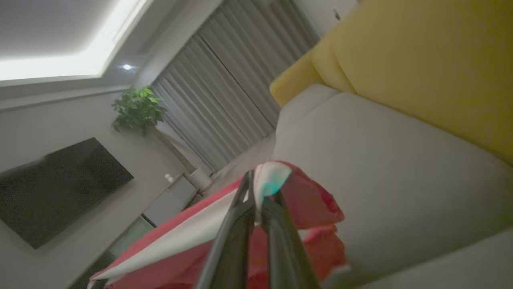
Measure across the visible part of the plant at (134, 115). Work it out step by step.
True size ≈ 79.9 cm
Edge pixels: (118, 131), (155, 95)
Apparent size = √((155 - 118)² + (131 - 95)²) = 52 px
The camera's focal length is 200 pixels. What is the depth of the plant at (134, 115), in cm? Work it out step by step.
Distance = focal length × true size / apparent size = 200 × 79.9 / 52 = 307.3 cm
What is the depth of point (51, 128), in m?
2.182
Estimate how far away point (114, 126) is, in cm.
287.3
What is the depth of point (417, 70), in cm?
45.7
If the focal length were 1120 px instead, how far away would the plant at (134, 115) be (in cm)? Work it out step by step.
Distance = focal length × true size / apparent size = 1120 × 79.9 / 52 = 1720.9 cm
